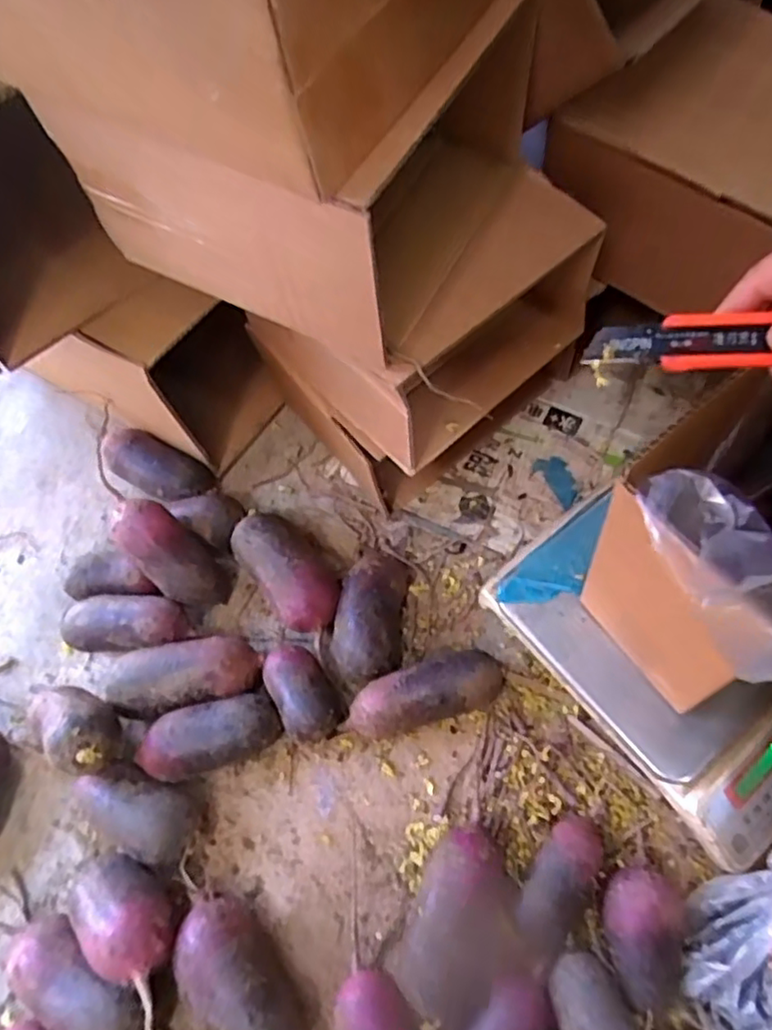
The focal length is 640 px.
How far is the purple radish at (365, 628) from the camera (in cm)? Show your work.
Endpoints: (372, 550), (358, 690)
True span ≈ 14.2 cm
Apparent span = sqrt((372 - 358)^2 + (690 - 550)^2) = 141 px
Depth = focal length * true span / apparent span = 640 * 14.2 / 141 = 64.5 cm
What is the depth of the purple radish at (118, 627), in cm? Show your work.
Endpoints: (60, 625), (189, 621)
True span ≈ 13.3 cm
Apparent span = sqrt((189 - 60)^2 + (625 - 621)^2) = 129 px
Depth = focal length * true span / apparent span = 640 * 13.3 / 129 = 66.0 cm
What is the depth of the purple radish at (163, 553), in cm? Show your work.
Endpoints: (120, 502), (222, 603)
True span ≈ 14.9 cm
Apparent span = sqrt((222 - 120)^2 + (603 - 502)^2) = 144 px
Depth = focal length * true span / apparent span = 640 * 14.9 / 144 = 66.2 cm
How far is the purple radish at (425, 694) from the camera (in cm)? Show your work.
Endpoints: (347, 717), (504, 671)
True span ≈ 15.5 cm
Apparent span = sqrt((504 - 347)^2 + (717 - 671)^2) = 164 px
Depth = focal length * true span / apparent span = 640 * 15.5 / 164 = 60.5 cm
